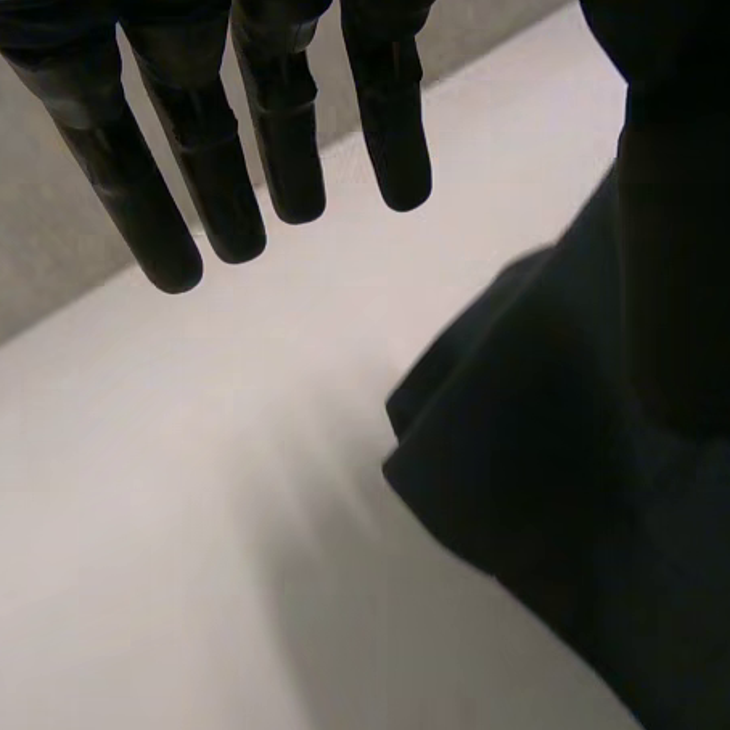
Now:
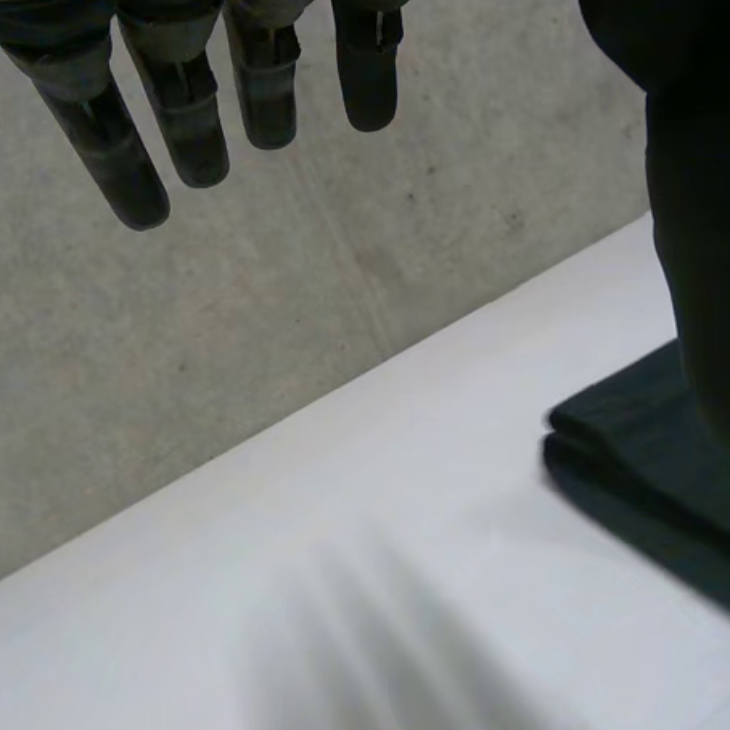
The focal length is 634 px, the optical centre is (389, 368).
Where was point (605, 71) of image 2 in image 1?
out of view
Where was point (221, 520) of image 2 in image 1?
[235, 270]
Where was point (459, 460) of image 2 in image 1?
[482, 203]
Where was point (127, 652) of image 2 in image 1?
[165, 384]
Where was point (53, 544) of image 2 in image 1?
[63, 301]
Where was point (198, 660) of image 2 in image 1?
[238, 386]
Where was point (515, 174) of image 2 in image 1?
out of view
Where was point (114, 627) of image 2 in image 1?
[147, 366]
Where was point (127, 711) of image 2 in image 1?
[178, 429]
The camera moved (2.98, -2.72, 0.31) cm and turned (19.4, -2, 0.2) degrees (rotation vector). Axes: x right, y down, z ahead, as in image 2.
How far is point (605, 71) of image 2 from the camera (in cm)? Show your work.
In image 1: out of view, so can't triangulate
Depth by eye ≈ 78.2 cm
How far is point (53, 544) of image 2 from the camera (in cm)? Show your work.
In image 1: (63, 301)
Lens distortion: small
Corrected for the turn = (63, 301) rotated by (-19.4, 2, -0.2) degrees = (84, 519)
Shift in x = 84 - 53 = 31 px
Pixels from centre = 84 - 389 = -305 px
Depth = (focal length × move right - pixels from centre × move ahead) / shift = (634 × 2.98 - (-305) × 0.31) / 31 = (1889.32 - (-94.55)) / 31 = 1983.87 / 31 = 64.0 cm
